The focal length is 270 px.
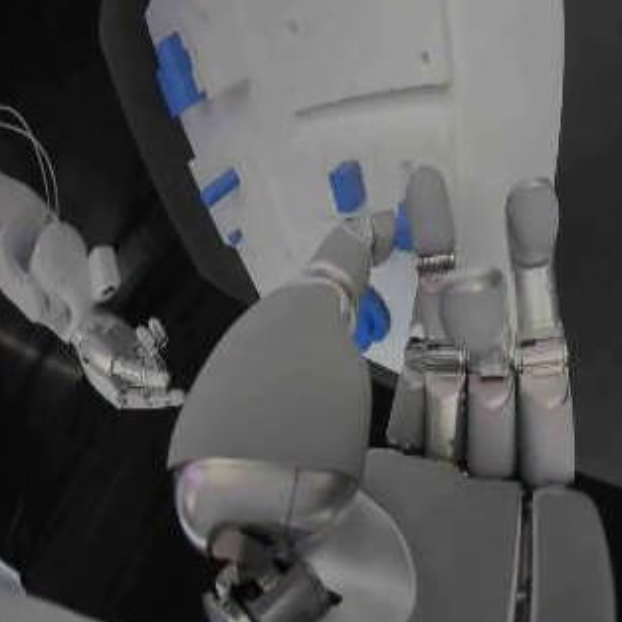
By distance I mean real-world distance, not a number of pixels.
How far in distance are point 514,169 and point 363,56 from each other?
0.298 ft

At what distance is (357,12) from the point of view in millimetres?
101

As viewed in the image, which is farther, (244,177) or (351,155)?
(244,177)

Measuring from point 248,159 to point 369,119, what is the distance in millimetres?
142

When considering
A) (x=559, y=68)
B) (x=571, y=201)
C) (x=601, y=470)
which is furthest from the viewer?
(x=601, y=470)

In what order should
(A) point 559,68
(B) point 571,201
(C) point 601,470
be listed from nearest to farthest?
1. (A) point 559,68
2. (B) point 571,201
3. (C) point 601,470

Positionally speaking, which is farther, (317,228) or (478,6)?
(317,228)

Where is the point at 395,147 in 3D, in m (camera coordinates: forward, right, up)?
(0.131, 0.043, 0.072)

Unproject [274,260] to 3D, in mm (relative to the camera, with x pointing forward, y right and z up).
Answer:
(315, -43, 46)

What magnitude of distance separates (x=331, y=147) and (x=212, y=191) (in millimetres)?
132

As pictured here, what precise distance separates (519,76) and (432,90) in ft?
0.142

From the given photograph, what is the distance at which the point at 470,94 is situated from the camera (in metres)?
0.094

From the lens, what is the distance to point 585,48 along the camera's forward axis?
0.047 metres

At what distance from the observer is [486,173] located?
0.110m

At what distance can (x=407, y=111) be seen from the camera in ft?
0.395

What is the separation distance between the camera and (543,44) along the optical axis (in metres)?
0.060

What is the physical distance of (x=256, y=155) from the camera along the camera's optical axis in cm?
23.2

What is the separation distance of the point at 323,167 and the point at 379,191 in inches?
1.84

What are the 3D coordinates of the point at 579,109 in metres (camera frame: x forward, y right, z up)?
(0.063, 0.111, 0.072)

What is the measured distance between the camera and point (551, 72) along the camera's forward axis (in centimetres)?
6.3

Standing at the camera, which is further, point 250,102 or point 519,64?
point 250,102

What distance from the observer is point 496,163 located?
0.103 metres

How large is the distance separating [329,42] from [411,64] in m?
0.049
